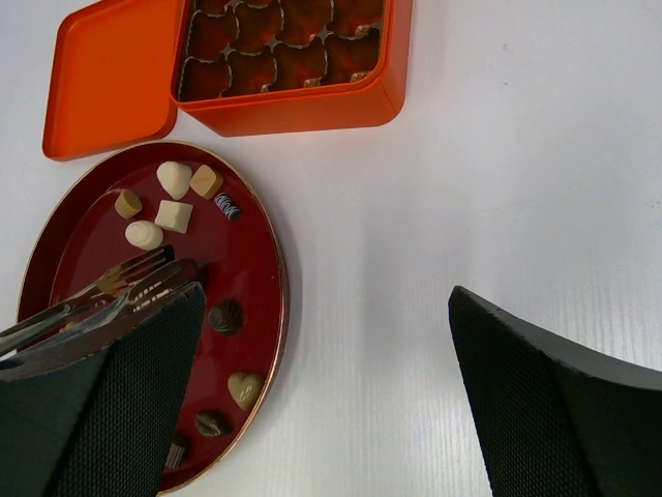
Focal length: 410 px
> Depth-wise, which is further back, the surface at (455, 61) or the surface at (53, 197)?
surface at (53, 197)
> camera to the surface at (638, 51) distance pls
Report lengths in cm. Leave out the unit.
25.9
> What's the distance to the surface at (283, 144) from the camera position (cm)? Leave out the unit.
34.8
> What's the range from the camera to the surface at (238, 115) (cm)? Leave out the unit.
32.3
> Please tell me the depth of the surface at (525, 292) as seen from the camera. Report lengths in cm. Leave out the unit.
25.9
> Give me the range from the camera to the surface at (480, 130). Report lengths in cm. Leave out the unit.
28.8
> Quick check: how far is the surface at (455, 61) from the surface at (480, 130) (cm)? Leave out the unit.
6.0
